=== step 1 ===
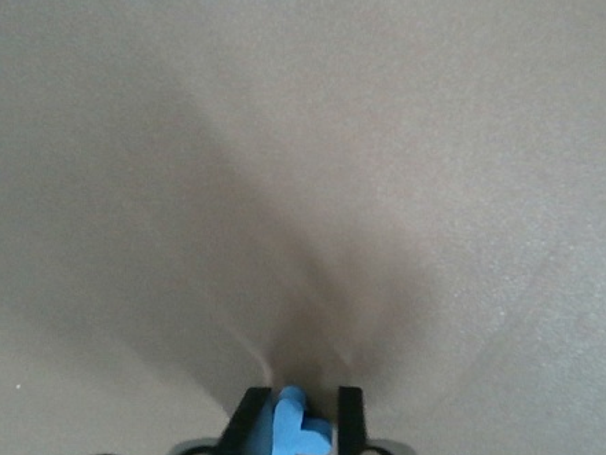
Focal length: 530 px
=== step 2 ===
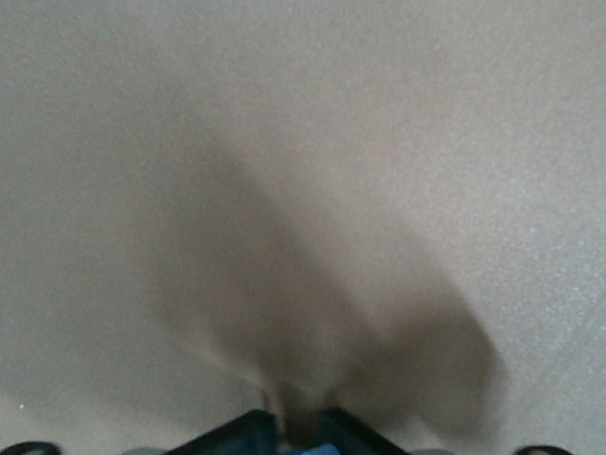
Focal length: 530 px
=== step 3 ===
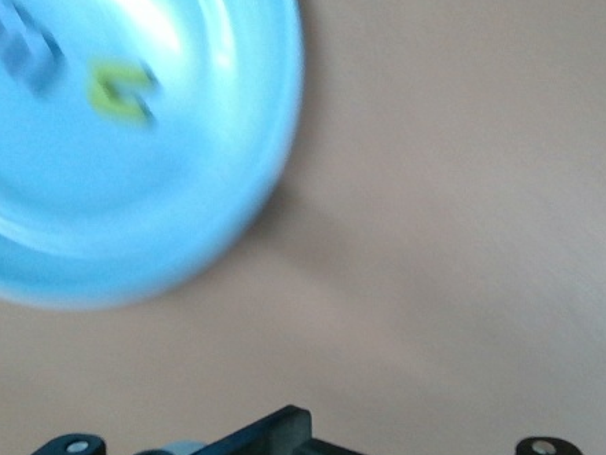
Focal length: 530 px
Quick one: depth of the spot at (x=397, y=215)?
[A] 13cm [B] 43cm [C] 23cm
C
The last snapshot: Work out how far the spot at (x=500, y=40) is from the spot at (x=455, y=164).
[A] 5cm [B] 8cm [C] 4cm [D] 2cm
A
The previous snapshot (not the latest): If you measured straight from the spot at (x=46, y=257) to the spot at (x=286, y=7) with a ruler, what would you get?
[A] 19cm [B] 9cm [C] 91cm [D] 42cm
B
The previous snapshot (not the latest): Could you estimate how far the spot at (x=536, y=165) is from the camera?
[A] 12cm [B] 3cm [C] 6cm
A
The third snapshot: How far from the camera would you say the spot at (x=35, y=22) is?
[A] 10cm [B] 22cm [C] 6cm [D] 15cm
B
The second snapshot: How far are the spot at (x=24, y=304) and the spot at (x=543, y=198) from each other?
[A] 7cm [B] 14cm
B
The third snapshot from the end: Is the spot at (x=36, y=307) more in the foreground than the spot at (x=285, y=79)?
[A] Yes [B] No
B
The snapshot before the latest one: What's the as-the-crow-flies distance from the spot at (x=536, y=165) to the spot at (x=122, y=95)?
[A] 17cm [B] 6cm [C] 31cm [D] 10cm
D
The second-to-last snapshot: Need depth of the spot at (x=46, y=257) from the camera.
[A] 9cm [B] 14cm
B
